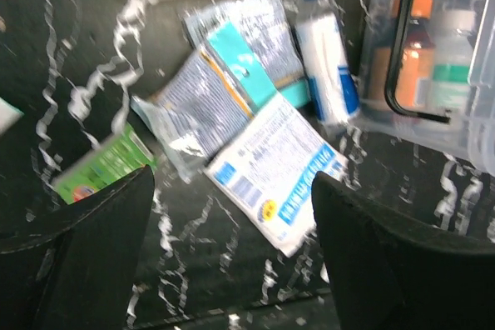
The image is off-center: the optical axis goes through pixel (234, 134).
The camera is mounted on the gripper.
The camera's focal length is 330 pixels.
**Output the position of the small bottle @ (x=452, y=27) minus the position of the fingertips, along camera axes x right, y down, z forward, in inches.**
6.9, -4.1, 4.2

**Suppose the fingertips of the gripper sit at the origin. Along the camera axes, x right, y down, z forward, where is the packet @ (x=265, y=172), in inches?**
1.0, 0.4, 4.2

